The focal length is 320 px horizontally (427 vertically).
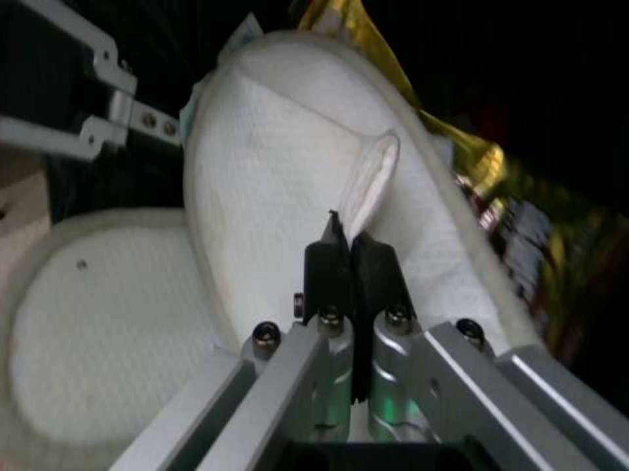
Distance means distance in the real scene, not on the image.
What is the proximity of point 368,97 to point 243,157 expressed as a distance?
0.215 ft

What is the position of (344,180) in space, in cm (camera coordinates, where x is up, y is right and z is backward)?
(1.9, 1.4, -14.6)

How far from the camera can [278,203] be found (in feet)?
0.507

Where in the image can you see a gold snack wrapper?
(475,157)

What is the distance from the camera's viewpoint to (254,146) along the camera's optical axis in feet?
0.520

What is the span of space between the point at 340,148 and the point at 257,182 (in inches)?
1.66

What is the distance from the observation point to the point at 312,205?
5.83 inches

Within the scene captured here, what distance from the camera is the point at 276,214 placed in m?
0.155

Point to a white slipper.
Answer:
(275,209)

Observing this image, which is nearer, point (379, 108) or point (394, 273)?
point (394, 273)

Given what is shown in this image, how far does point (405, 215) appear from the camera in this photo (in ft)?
0.468

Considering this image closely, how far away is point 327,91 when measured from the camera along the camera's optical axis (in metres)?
0.159

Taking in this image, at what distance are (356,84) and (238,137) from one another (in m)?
0.062

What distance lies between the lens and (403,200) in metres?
0.144

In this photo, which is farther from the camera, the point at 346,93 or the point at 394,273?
the point at 346,93

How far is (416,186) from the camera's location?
0.145 meters

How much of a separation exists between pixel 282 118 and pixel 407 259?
7.7 centimetres

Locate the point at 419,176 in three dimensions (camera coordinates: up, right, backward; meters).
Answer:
(0.020, 0.047, -0.146)
